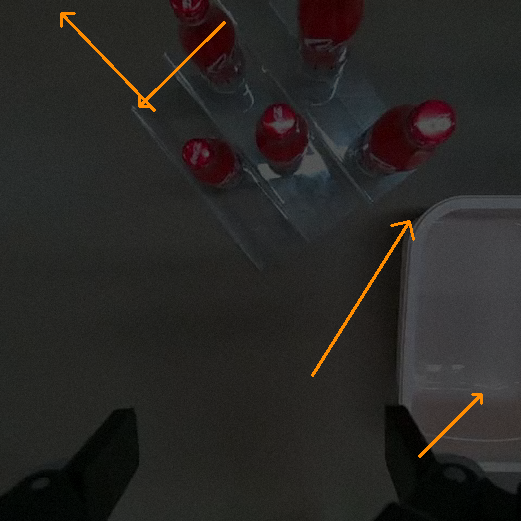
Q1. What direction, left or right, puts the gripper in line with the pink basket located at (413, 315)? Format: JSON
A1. {"estimate": "right"}

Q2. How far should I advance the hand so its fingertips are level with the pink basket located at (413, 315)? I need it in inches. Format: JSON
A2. {"estimate_in": 12.7}

